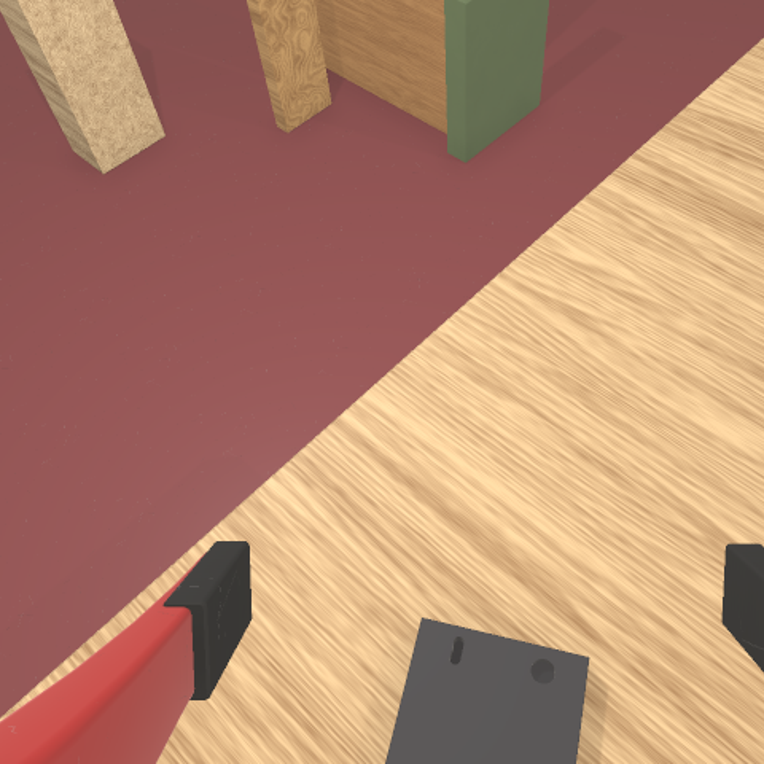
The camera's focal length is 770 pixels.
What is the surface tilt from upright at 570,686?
90°.

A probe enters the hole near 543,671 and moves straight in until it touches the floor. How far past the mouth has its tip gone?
4 millimeters.

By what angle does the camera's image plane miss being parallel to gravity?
55°.

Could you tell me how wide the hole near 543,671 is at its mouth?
12 millimeters.

